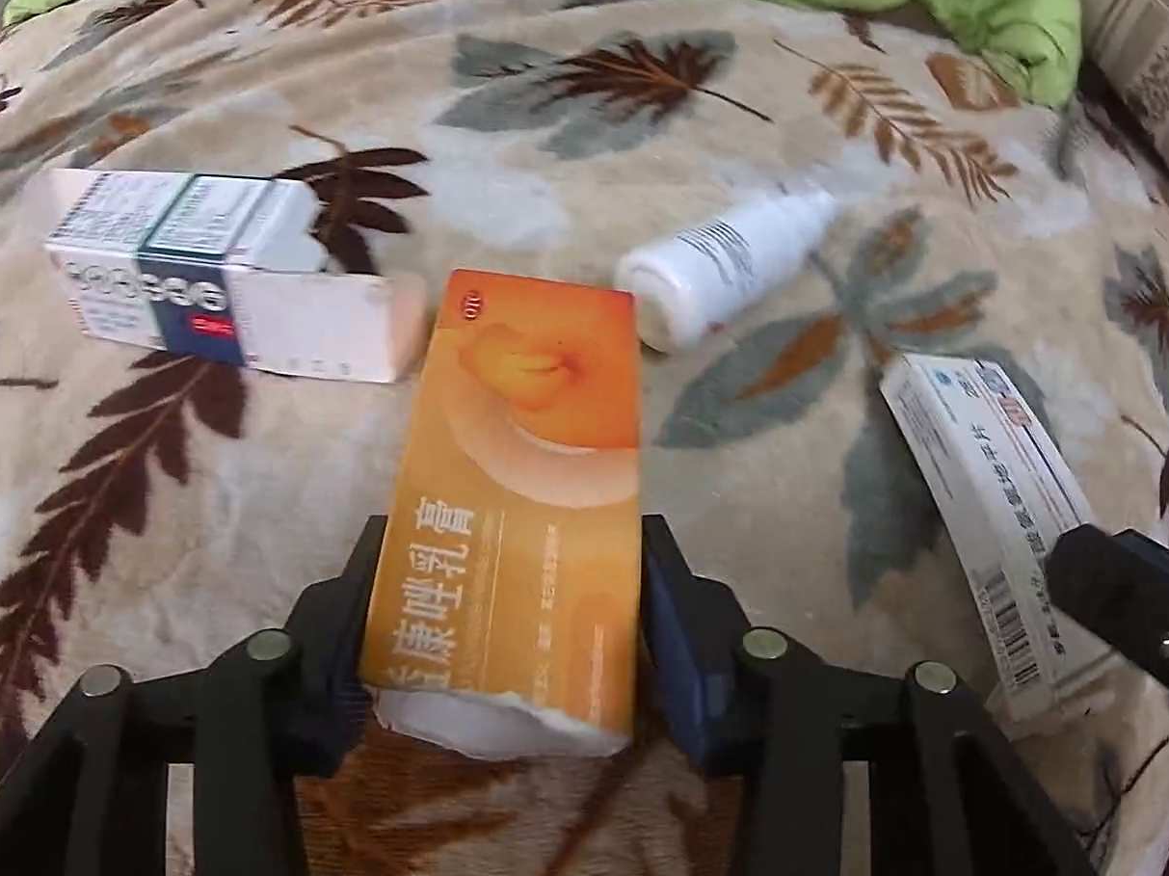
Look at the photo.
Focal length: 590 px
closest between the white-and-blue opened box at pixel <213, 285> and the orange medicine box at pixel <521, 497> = The orange medicine box.
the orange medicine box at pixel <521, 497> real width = 1.8 in.
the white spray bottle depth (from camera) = 5.6 in.
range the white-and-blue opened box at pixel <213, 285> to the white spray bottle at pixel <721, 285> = 5.0 in.
